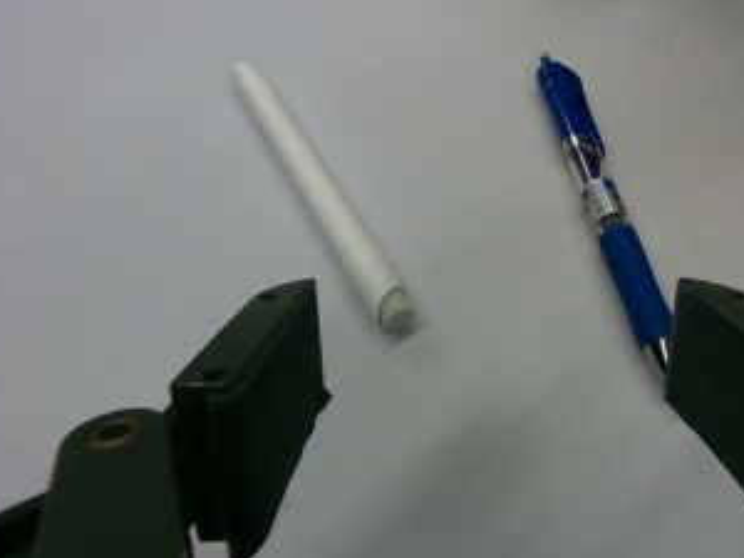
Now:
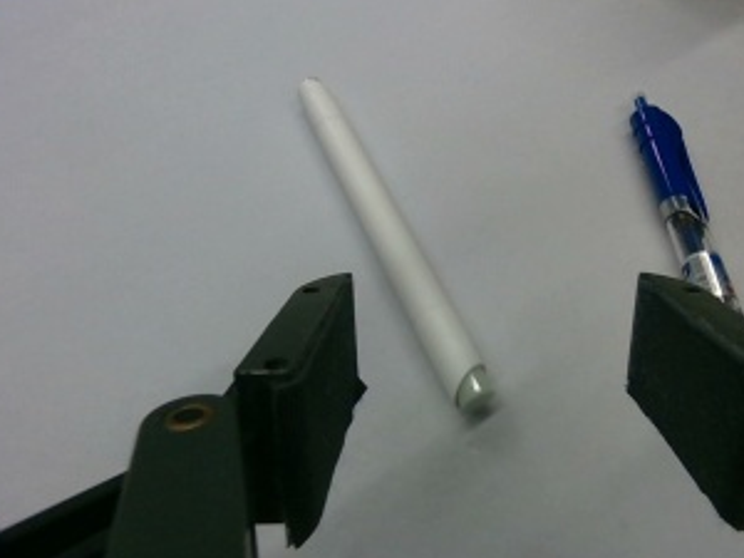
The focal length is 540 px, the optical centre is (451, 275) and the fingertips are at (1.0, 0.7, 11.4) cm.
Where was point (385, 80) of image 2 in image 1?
[314, 60]
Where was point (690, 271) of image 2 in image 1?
[587, 196]
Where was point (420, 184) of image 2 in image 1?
[347, 147]
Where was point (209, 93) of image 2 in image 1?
[149, 81]
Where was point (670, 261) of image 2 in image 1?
[573, 191]
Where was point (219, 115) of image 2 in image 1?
[158, 100]
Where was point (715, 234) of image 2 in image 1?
[613, 166]
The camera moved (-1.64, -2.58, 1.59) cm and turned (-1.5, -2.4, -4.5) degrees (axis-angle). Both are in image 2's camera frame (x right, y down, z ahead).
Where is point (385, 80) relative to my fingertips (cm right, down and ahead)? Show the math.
Match in image 1: (314, 60)
Lens distortion: small
With the camera's turn undone = (314, 60) rotated by (1.5, 2.4, 4.5) degrees = (354, 36)
Shift in y = 36 - 80 = -44 px
Pixels from centre = 36 - 275 = -239 px
Depth = (focal length × move down - pixels from centre × move ahead) / shift = (540 × (-2.58) - (-239) × 1.59) / (-44) = (-1393.2 - (-380.01)) / (-44) = -1013.19 / (-44) = 23.0 cm
Right of the camera = (x - centre x) × depth / focal length = (385 - 451) × 23.0 / 540 = -2.8 cm
Down from the camera = (y - centre y) × depth / focal length = (80 - 275) × 23.0 / 540 = -8.3 cm
Offset = (right, down, depth) - fingertips = (-2.8, -8.3, 23.0) - (1.0, 0.7, 11.4) = (-3.8, -9.0, 11.6) cm
Between the fingers? no
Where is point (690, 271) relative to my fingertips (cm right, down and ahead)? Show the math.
Match in image 1: (587, 196)
Lens distortion: small
With the camera's turn undone = (587, 196) rotated by (1.5, 2.4, 4.5) degrees = (618, 192)
Shift in y = 192 - 271 = -79 px
Pixels from centre = 192 - 275 = -83 px
Depth = (focal length × move down - pixels from centre × move ahead) / shift = (540 × (-2.58) - (-83) × 1.59) / (-79) = (-1393.2 - (-131.97)) / (-79) = -1261.23 / (-79) = 16.0 cm
Right of the camera = (x - centre x) × depth / focal length = (690 - 451) × 16.0 / 540 = 7.1 cm
Down from the camera = (y - centre y) × depth / focal length = (271 - 275) × 16.0 / 540 = -0.1 cm
Offset = (right, down, depth) - fingertips = (7.1, -0.1, 16.0) - (1.0, 0.7, 11.4) = (6.1, -0.8, 4.6) cm
Between the fingers? no
